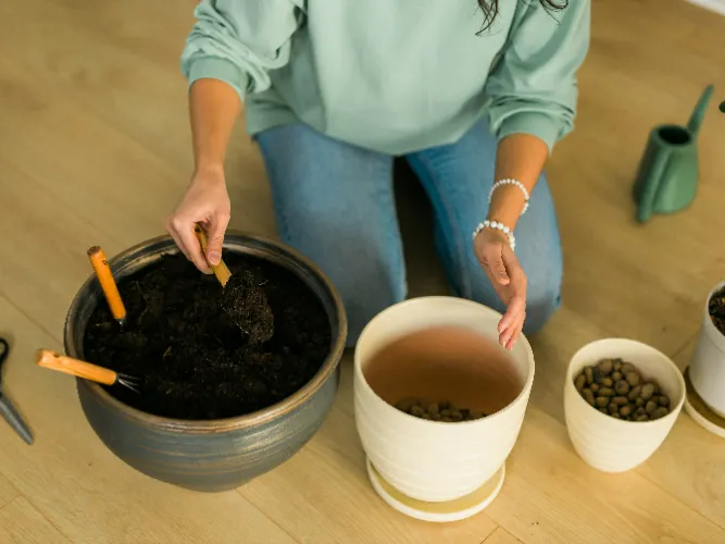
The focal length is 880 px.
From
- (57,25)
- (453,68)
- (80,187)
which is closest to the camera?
(453,68)

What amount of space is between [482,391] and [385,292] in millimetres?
226

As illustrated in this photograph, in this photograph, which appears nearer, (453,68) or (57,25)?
(453,68)

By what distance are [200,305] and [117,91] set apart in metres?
0.93

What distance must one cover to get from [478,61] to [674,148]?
45 centimetres

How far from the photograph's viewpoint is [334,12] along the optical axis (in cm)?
116

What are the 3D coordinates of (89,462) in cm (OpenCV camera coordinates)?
(-37, 26, 119)

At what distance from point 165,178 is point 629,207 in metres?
0.84

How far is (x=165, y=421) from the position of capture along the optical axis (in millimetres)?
893

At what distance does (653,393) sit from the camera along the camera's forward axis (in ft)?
3.84

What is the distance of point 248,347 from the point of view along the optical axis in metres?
1.00

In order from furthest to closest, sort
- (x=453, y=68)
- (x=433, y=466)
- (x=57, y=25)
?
(x=57, y=25) > (x=453, y=68) > (x=433, y=466)

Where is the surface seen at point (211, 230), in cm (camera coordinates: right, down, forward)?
(-17, -5, 102)

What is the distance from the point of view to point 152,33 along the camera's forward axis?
1.99 metres

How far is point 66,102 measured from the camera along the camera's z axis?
180cm

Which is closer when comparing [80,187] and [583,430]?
[583,430]

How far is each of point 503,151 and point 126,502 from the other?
68 cm

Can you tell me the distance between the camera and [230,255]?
1.11m

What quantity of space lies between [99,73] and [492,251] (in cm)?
115

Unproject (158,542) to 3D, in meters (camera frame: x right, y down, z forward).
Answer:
(-0.26, 0.34, 1.11)

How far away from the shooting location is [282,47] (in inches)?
47.5

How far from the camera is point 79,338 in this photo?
989mm

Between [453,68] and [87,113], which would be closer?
[453,68]
